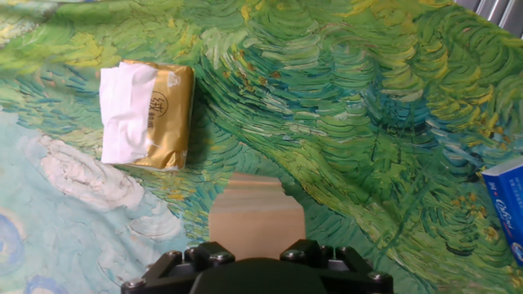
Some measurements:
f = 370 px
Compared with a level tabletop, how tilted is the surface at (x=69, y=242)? 0°
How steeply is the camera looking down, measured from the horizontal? 87°
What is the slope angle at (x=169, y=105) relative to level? 13°
